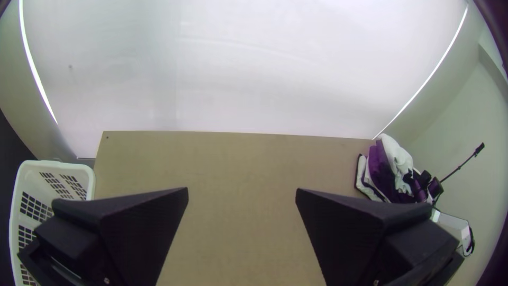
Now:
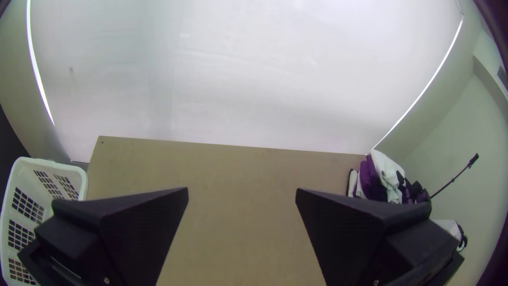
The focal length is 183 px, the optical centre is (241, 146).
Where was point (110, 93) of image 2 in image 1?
[112, 87]
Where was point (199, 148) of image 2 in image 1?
[205, 137]
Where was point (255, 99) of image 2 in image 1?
[261, 85]
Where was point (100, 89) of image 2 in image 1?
[101, 84]
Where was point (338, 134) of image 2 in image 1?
[346, 118]
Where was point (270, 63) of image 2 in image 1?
[275, 48]
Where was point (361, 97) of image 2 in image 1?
[368, 82]
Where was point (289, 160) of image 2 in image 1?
[297, 146]
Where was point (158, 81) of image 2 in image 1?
[160, 72]
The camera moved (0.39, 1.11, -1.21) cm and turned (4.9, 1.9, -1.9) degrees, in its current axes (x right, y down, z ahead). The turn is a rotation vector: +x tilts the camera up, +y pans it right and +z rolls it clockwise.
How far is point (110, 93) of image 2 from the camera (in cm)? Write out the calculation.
In image 1: (112, 87)
Lens distortion: too large to triangulate
Depth ~ 50.6 cm
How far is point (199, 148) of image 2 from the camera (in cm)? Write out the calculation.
In image 1: (205, 137)
Lens distortion: small
Corrected for the turn = (205, 137) rotated by (-4.9, -1.9, 1.9) degrees = (199, 151)
Parallax in y = 151 - 148 = 3 px, too small to triangulate
Depth ~ 55.5 cm
